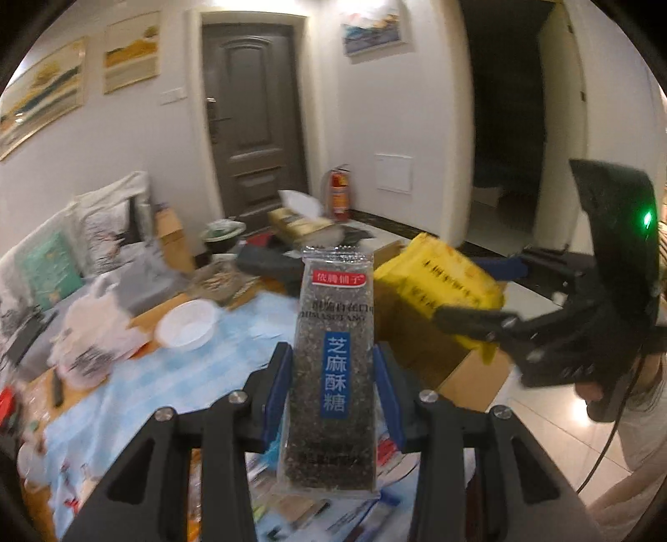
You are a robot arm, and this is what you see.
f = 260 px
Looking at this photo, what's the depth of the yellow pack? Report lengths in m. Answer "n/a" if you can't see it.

0.15

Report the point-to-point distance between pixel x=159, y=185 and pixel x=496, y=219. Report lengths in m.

2.90

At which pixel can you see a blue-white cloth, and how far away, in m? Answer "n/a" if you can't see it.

x=167, y=375, 0.38 metres

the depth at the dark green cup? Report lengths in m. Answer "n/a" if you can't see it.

n/a

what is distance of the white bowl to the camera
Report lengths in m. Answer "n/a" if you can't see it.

0.49

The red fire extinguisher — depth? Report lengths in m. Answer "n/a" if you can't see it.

2.07

